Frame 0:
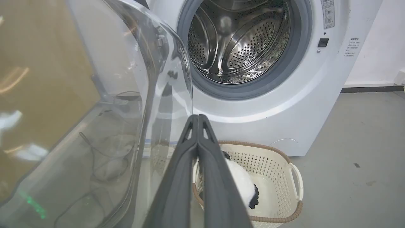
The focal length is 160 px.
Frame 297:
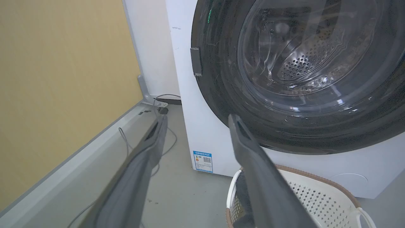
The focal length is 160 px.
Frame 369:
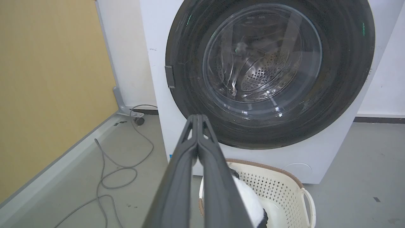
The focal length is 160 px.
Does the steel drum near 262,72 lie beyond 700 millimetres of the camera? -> no
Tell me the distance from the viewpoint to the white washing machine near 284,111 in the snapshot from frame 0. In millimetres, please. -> approximately 492 millimetres
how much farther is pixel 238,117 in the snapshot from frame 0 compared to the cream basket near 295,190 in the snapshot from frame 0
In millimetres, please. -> approximately 108 millimetres
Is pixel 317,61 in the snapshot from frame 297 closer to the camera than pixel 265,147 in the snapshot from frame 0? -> yes
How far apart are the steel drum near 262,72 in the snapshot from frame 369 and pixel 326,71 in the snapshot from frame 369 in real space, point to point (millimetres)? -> approximately 155 millimetres
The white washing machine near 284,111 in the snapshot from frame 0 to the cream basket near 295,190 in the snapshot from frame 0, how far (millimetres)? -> approximately 231 millimetres
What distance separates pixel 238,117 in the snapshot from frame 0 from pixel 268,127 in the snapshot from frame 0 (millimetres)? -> approximately 110 millimetres
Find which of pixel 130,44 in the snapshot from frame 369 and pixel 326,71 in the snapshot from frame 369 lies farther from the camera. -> pixel 130,44 in the snapshot from frame 369
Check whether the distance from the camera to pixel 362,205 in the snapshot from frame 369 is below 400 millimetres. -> no
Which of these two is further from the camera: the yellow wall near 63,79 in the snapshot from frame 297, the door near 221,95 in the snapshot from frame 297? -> the yellow wall
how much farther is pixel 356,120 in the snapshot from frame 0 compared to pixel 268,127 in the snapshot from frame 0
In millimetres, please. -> approximately 282 millimetres
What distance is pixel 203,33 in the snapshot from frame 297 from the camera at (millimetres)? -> approximately 307 millimetres
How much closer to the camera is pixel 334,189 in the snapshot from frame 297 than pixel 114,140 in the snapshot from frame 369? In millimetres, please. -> 551 millimetres
